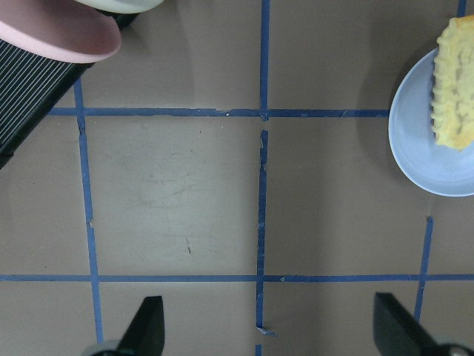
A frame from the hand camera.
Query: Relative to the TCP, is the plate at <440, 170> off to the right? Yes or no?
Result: Yes
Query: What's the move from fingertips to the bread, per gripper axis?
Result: Estimate: 0.231 metres right, 0.133 metres up and 0.250 metres forward.
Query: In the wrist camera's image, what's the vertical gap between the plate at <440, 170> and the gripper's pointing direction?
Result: Offset is 0.035 metres up.
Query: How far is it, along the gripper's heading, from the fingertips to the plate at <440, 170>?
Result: Approx. 0.313 metres.
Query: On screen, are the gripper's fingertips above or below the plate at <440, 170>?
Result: The gripper's fingertips appear below the plate at <440, 170> in the photo.
